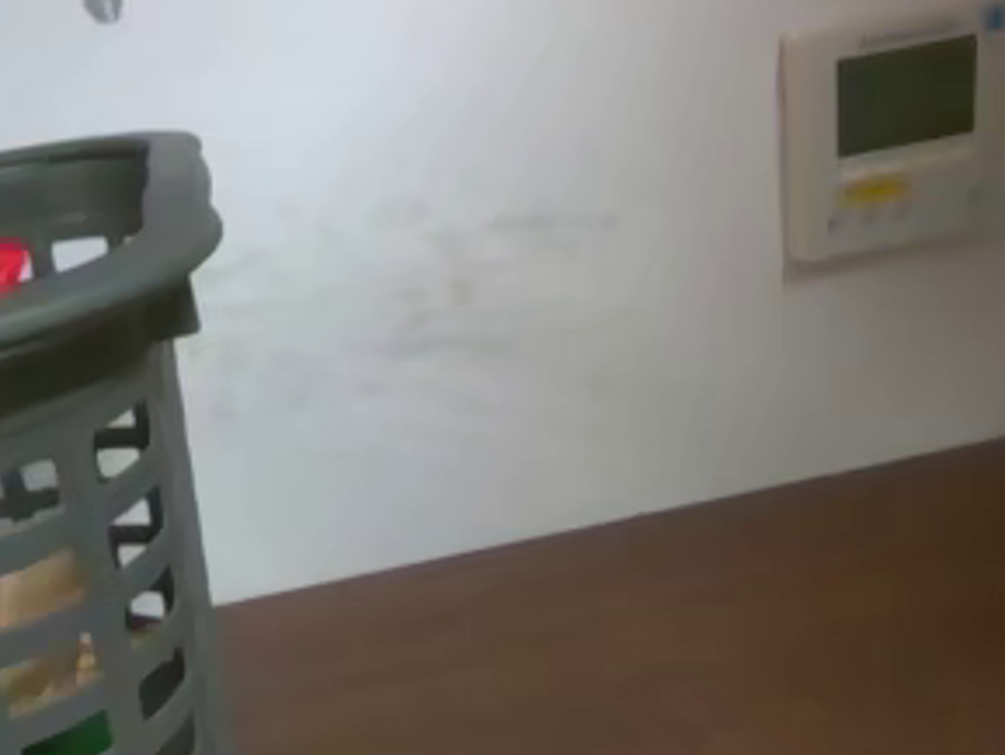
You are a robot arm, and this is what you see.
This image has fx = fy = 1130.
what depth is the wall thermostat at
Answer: approximately 597 mm
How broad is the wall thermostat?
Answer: approximately 125 mm
